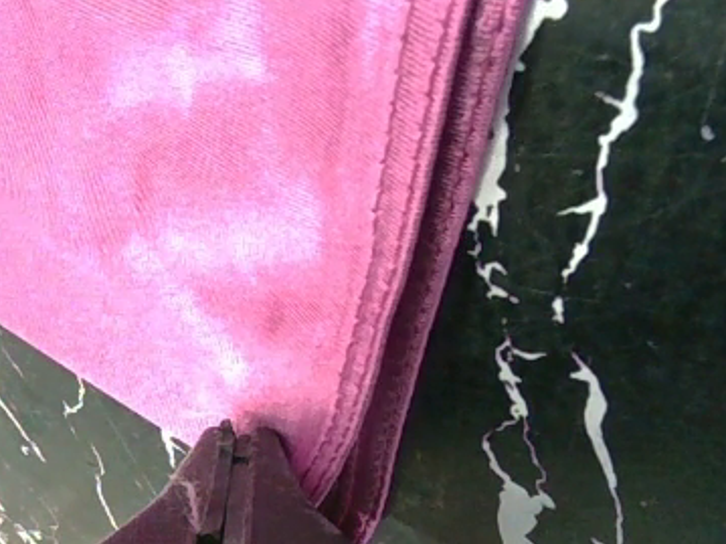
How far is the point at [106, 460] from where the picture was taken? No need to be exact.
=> 20 centimetres from the camera.
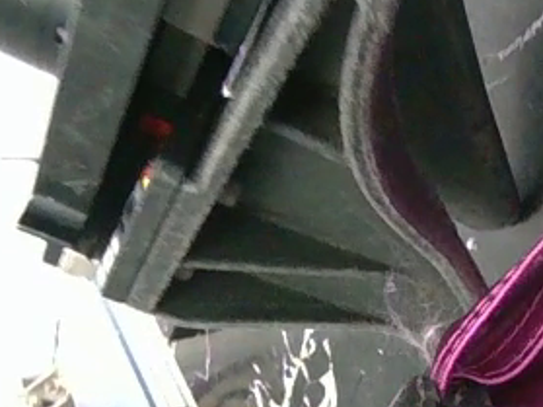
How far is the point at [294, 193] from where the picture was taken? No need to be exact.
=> 16 centimetres from the camera.
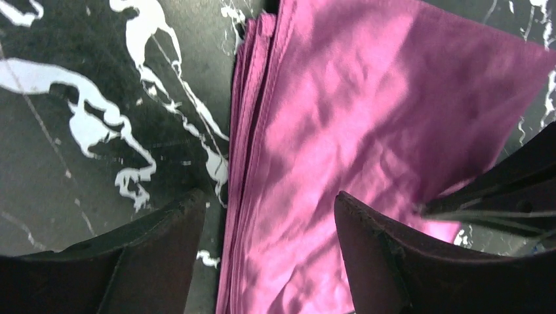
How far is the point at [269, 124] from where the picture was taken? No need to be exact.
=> 15 centimetres from the camera.
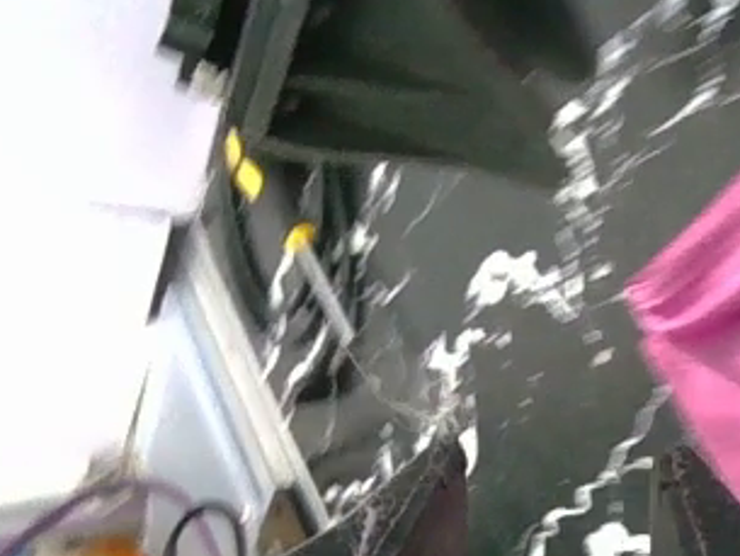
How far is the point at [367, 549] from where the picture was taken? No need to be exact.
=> 10 centimetres from the camera.
